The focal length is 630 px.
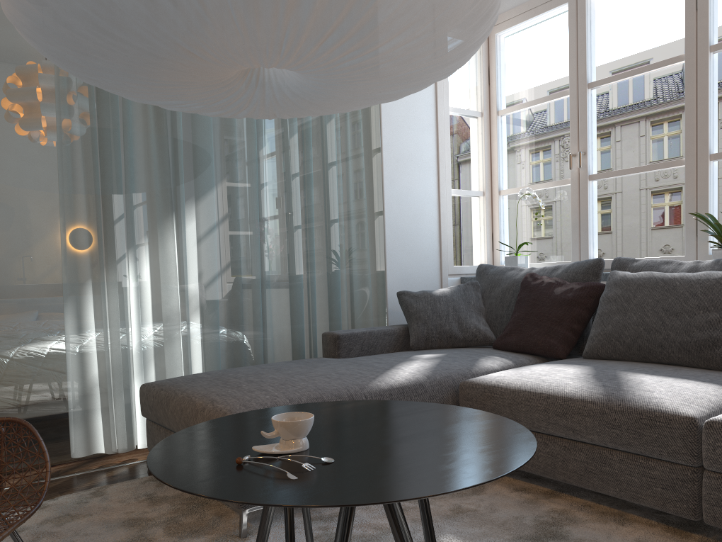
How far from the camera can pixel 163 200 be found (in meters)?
3.01

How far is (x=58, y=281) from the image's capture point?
8.94 feet

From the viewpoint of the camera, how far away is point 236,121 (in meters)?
3.25

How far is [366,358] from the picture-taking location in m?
3.02

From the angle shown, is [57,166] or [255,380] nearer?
[255,380]

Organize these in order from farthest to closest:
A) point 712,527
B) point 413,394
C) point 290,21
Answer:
point 413,394, point 712,527, point 290,21

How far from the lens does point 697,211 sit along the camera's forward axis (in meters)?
3.25

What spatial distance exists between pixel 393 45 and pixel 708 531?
1735 millimetres

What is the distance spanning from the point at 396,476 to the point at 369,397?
46.4 inches

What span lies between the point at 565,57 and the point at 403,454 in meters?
31.1

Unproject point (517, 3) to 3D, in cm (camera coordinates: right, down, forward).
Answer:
(101, -171, 417)

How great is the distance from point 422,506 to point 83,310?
2017 mm

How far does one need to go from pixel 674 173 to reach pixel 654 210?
142 inches

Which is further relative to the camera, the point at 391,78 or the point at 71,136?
the point at 71,136

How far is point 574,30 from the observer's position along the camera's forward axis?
3.82m

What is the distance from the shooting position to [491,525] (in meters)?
1.98

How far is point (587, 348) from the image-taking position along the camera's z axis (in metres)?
2.73

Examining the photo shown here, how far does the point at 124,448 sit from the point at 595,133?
125 ft

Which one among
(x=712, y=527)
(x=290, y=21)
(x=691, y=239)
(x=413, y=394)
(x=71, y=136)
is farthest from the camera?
(x=691, y=239)

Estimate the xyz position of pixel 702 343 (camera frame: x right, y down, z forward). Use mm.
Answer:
(1287, 275, 2345)

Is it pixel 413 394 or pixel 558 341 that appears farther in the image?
pixel 558 341

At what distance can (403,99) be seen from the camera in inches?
154

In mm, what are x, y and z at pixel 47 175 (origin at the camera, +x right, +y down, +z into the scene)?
(-1342, -407, 2722)
